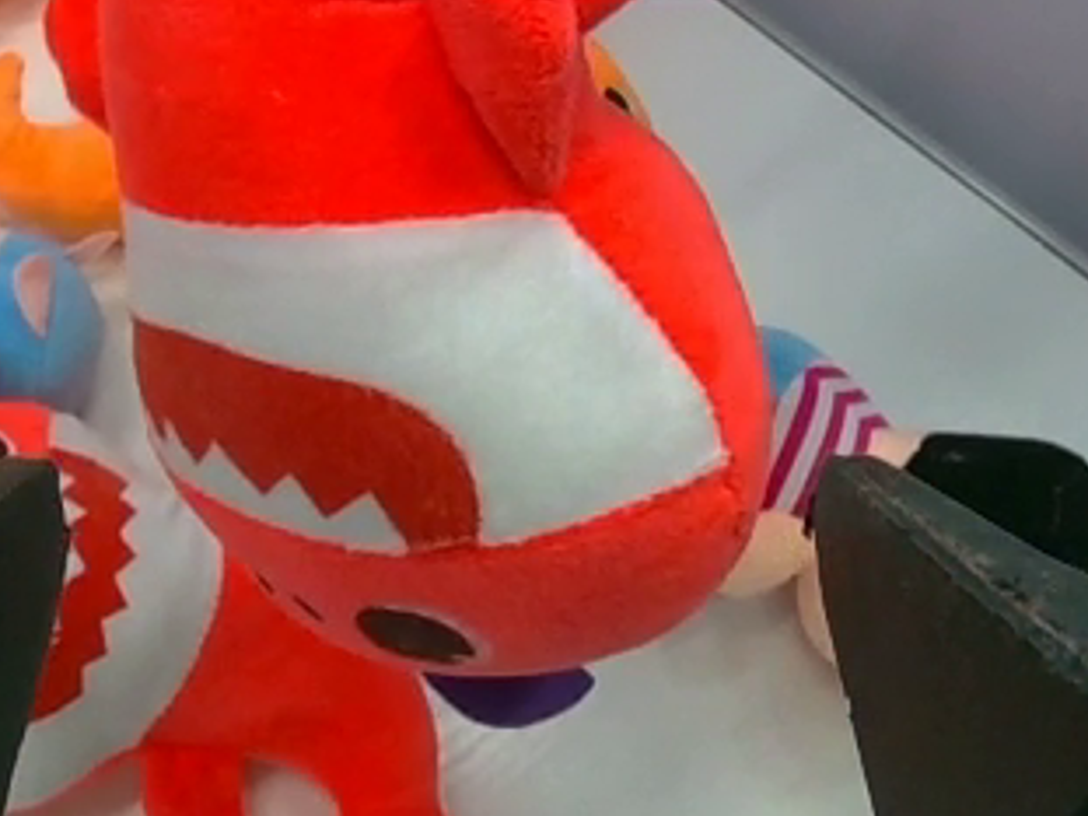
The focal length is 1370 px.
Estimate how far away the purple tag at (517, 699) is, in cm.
26.6
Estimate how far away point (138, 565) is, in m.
0.378
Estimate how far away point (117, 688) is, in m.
0.376
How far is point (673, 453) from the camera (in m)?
0.210
